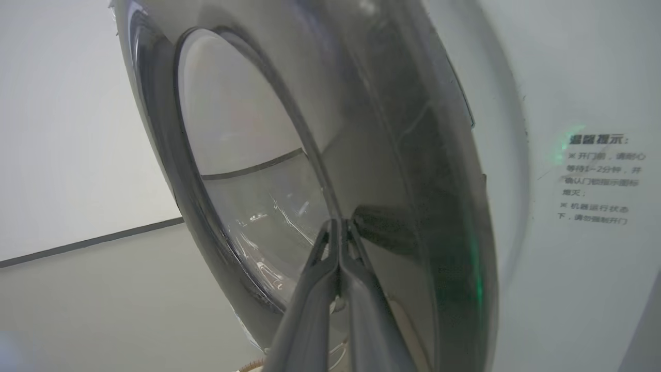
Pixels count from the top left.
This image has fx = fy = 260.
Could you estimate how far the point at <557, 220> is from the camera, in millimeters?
130 mm
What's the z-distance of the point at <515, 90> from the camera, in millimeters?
123 mm
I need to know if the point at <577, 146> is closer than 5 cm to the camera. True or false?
false
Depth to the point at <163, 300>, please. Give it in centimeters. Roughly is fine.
84 cm
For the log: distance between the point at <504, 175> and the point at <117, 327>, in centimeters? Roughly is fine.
108 cm
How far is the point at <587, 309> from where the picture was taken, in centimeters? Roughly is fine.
14 cm
